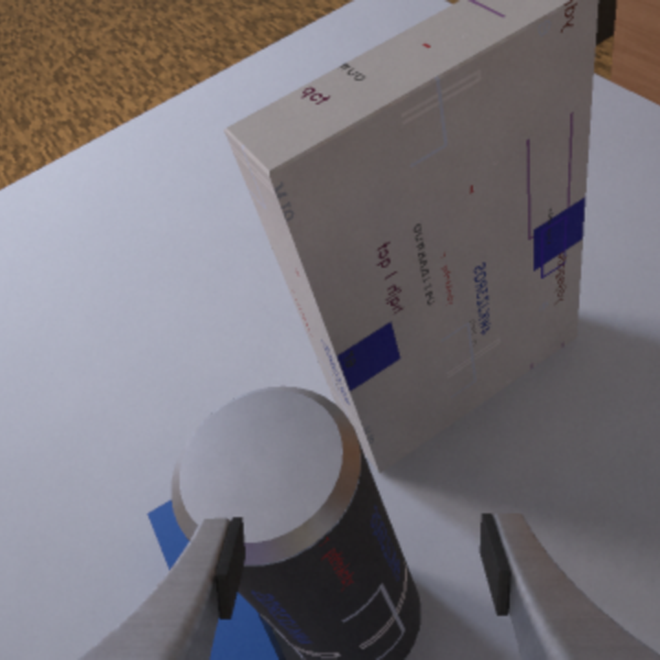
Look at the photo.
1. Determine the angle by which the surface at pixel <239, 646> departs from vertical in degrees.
90
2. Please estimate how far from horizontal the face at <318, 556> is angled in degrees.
90
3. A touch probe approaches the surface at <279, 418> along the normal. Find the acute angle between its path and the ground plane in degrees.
90
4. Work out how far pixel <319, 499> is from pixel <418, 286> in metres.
0.105
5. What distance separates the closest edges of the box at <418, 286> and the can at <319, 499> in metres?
0.037
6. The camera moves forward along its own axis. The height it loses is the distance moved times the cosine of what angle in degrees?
41
